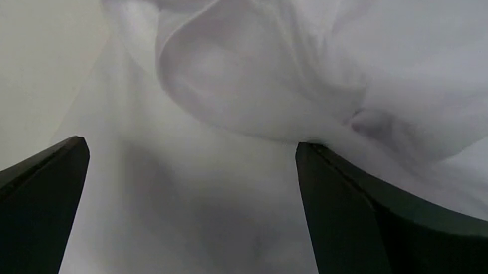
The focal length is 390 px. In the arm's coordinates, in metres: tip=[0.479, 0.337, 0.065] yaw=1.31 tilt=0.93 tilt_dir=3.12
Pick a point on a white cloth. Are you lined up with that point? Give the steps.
White cloth: at (341, 11)
Spot straight below the gripper: (222, 138)
Gap right in the picture ≈ 0.055 m
Gap up in the picture ≈ 0.059 m
Picture right, in the arm's axes = (cos(yaw), sin(yaw)) = (cos(1.31), sin(1.31)) = (0.258, 0.966)
Picture up, in the arm's axes = (-sin(yaw), cos(yaw)) = (-0.966, 0.258)
Move = gap right · picture right + gap up · picture up = 0.055 · (0.258, 0.966) + 0.059 · (-0.966, 0.258) = (-0.043, 0.068) m
Goal = tip + move = (0.479, 0.337) + (-0.043, 0.068) = (0.436, 0.405) m
Distance to move = √((-0.043)² + 0.068²) = 0.080 m
Lined up (within 0.02 m)? 0.080 ≥ 0.02, so no
